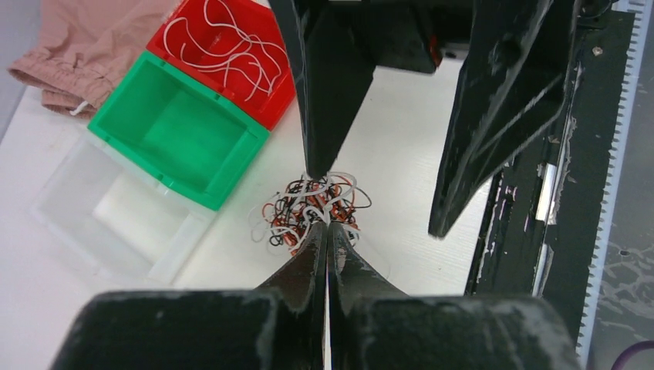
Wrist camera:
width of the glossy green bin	4.6 inches
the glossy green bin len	7.3 inches
